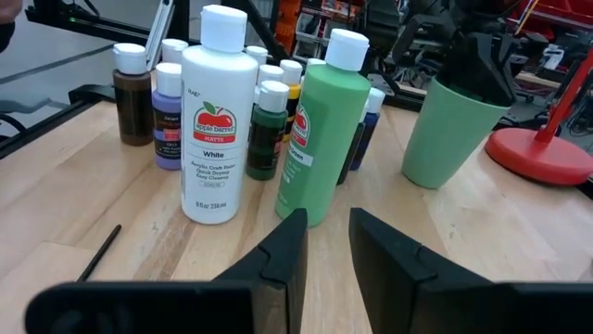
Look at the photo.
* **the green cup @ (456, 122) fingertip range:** 26 cm
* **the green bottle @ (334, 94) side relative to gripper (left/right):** right
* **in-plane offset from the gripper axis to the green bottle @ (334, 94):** 1 cm to the right and 3 cm up
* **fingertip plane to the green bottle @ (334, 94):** 11 cm
